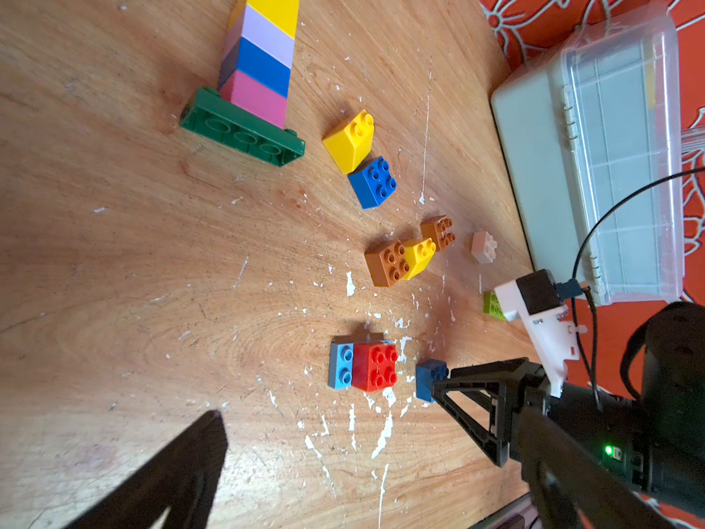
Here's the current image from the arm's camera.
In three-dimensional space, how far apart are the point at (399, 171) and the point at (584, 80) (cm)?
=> 29.0
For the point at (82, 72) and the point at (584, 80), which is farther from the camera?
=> point at (584, 80)
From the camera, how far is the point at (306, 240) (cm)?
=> 22.9
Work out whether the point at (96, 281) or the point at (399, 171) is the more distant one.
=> point at (399, 171)
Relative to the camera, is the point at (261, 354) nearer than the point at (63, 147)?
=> no
